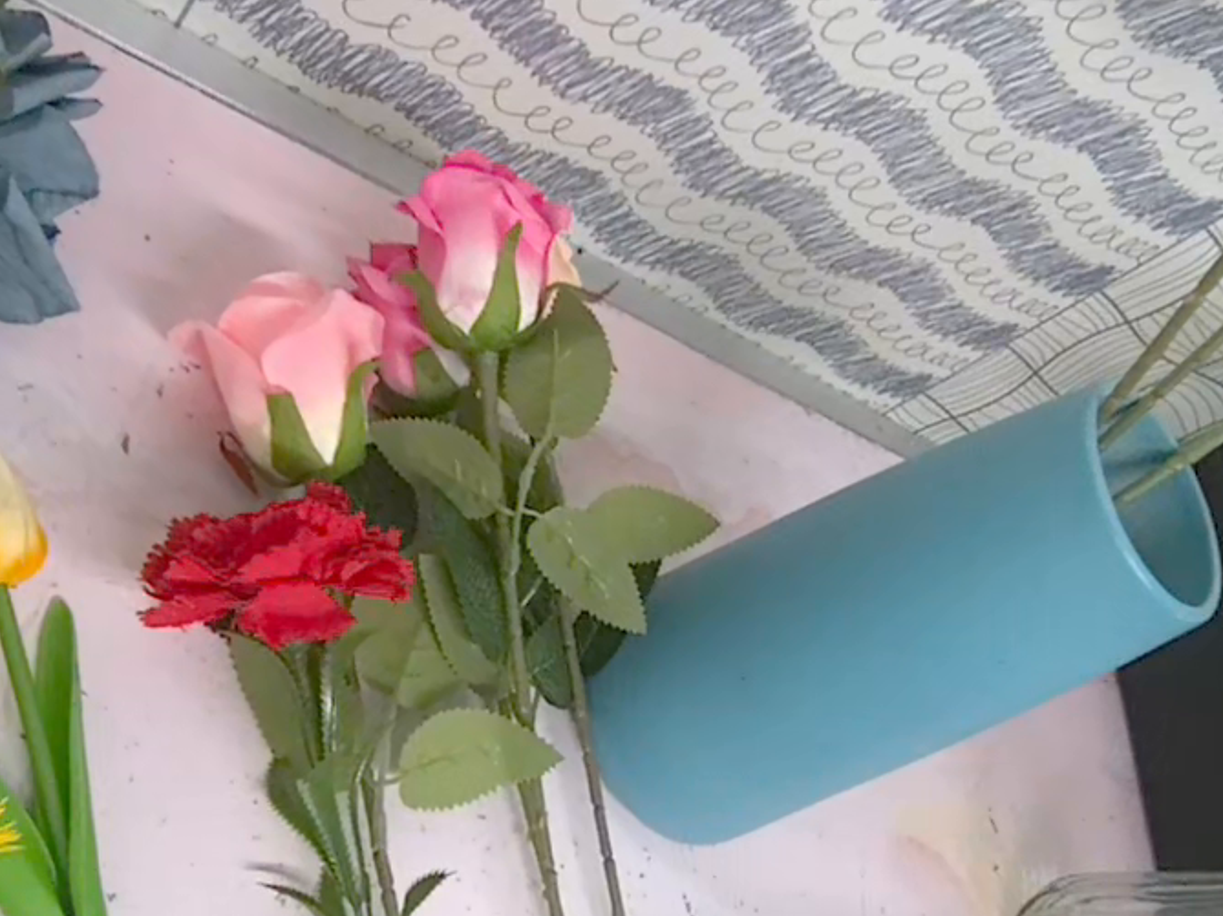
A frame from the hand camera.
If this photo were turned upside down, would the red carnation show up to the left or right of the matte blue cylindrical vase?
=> Right.
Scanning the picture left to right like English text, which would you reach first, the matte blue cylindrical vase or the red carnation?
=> The red carnation.
